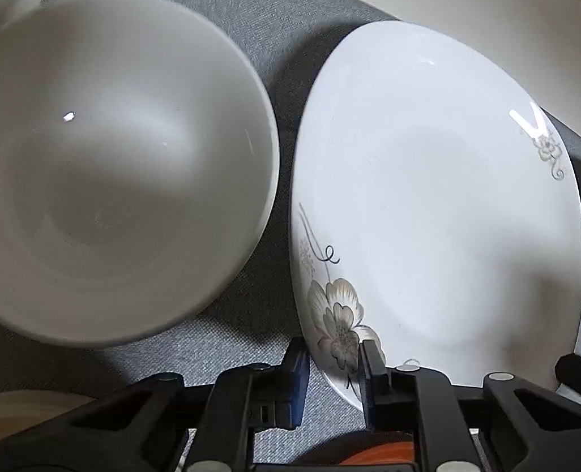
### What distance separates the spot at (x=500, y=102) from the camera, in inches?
9.3

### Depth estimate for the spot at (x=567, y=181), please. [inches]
9.7

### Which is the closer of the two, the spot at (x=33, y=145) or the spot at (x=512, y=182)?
spot at (x=33, y=145)

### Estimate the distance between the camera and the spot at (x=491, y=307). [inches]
9.0

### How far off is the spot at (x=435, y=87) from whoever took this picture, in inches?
8.9

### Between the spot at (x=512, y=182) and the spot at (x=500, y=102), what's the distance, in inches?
2.1

